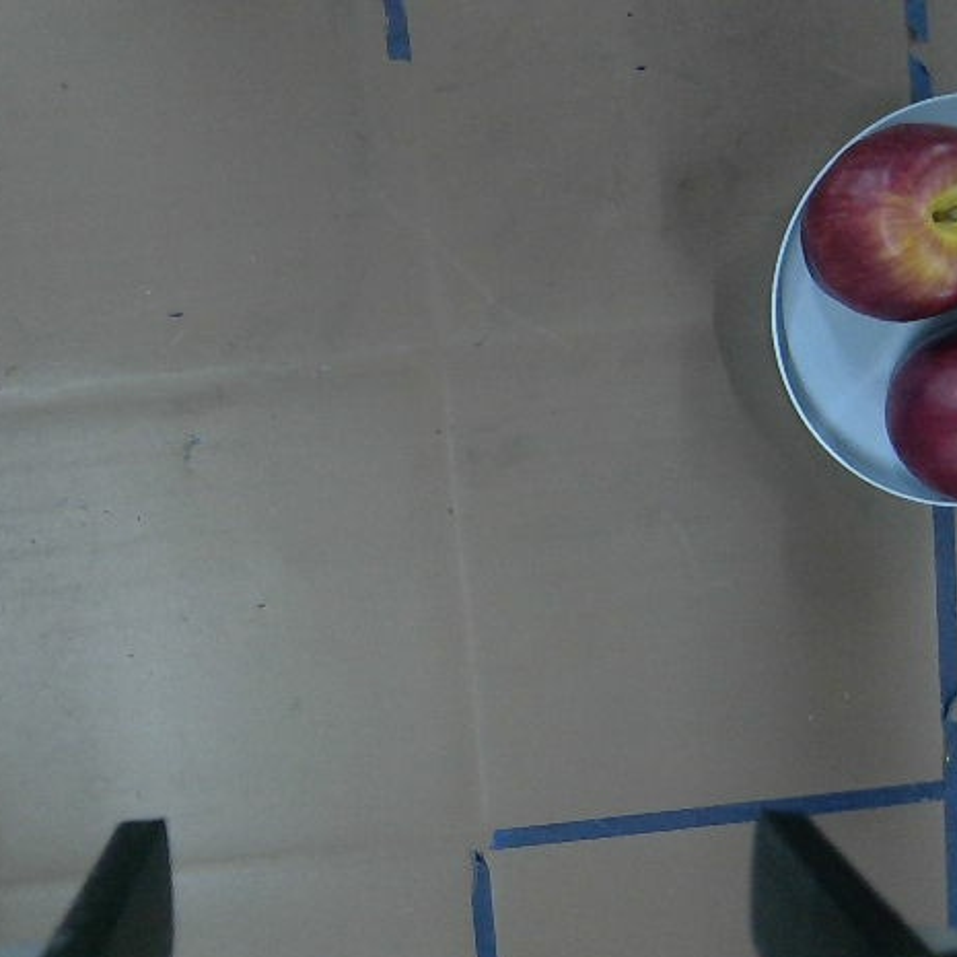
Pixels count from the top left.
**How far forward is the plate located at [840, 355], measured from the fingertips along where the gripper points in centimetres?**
About 28.8 centimetres, forward only.

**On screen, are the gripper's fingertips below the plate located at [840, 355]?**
Yes.

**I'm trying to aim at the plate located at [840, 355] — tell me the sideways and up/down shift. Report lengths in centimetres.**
Go 19.7 centimetres right and 9.6 centimetres up.

